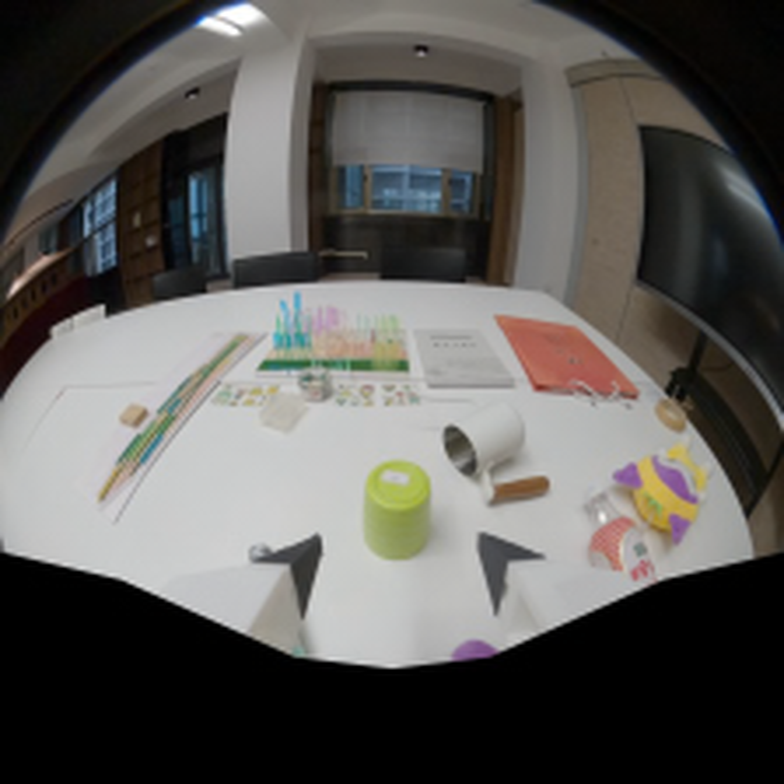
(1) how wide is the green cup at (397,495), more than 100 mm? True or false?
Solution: False
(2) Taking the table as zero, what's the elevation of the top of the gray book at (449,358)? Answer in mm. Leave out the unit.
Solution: 18
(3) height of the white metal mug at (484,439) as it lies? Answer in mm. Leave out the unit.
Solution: 80
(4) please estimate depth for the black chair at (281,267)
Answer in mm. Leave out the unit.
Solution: 1411
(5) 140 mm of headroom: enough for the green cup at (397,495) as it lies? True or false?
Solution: True
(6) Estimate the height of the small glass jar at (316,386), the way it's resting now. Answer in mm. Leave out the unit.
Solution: 34
